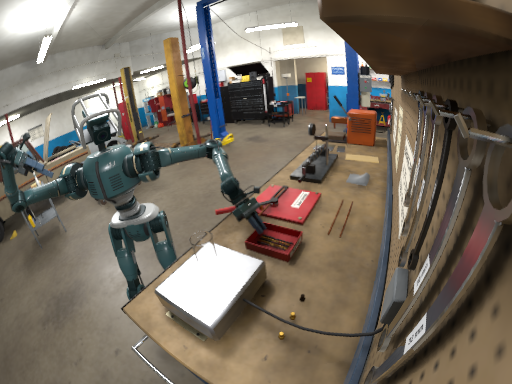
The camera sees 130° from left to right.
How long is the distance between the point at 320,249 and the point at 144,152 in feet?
2.639

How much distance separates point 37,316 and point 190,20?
9.060 m

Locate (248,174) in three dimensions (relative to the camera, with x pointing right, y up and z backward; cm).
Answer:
(-12.5, 29.2, -374.9)

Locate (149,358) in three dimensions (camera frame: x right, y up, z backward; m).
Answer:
(-0.739, -1.156, -1.138)

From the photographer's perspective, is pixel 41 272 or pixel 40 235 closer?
pixel 41 272

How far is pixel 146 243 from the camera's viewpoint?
7.638 feet

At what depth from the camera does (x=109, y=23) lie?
14.114 feet

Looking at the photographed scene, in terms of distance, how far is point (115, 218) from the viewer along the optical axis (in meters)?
1.080

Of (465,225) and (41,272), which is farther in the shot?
(41,272)

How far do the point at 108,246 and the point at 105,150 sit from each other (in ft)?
6.655

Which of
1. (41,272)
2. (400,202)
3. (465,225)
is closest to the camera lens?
(465,225)

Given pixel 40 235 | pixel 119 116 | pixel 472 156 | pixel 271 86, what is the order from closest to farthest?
pixel 472 156 < pixel 119 116 < pixel 40 235 < pixel 271 86

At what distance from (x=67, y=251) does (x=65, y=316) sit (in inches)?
47.59

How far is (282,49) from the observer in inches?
261.38

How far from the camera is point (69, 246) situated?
2312mm

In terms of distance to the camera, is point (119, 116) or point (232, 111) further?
point (232, 111)

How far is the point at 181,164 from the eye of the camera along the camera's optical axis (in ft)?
15.283

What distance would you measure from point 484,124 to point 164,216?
1277 mm

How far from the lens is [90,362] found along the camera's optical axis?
1012 mm

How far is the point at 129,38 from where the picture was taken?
20.846 ft

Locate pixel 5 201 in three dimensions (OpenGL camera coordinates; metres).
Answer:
(-4.999, -0.190, -2.459)

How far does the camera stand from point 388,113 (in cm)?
588.6

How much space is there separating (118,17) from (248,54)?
4814 millimetres
